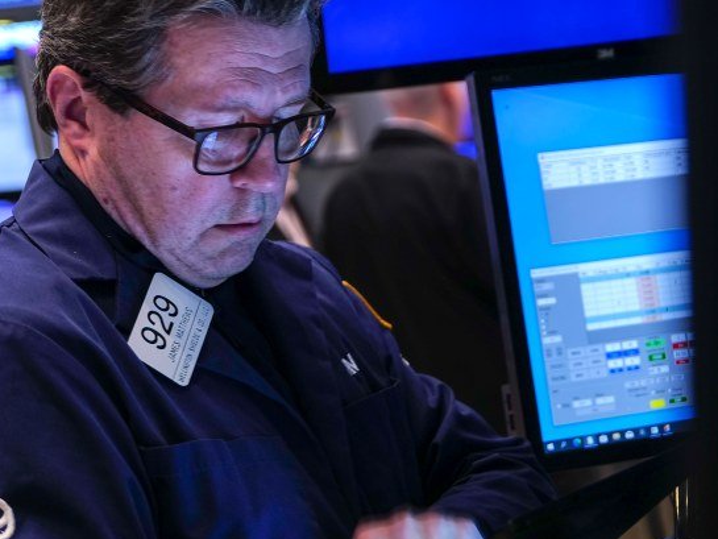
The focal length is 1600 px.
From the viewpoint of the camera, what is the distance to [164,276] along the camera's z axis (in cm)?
145

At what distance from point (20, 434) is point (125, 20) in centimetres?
38

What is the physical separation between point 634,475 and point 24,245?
0.56 meters

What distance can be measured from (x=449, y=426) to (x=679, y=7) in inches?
53.4

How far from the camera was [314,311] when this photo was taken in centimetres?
163

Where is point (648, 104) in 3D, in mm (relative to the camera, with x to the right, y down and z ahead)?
(367, -209, 2023)

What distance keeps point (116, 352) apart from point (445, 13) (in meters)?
0.87

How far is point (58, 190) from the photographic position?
1.48 m

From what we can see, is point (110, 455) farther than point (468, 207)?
No

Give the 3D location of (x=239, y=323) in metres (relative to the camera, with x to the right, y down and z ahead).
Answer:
(-0.12, 0.05, 1.54)

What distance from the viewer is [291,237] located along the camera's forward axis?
2853 millimetres

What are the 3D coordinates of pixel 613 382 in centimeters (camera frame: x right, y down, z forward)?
(32, 14, 204)

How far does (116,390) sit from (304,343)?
10.8 inches

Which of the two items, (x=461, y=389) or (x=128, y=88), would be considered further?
(x=461, y=389)

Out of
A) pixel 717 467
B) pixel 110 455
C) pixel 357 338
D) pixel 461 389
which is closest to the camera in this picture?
pixel 717 467

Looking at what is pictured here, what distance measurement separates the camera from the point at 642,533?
2.40 metres

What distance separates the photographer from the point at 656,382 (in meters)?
2.04

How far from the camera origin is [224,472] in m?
1.37

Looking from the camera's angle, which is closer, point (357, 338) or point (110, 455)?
point (110, 455)

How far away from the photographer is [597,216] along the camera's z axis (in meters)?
2.03

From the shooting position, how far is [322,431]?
1.53 meters

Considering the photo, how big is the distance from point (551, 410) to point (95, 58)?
848mm

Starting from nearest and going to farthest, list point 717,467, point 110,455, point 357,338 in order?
point 717,467
point 110,455
point 357,338
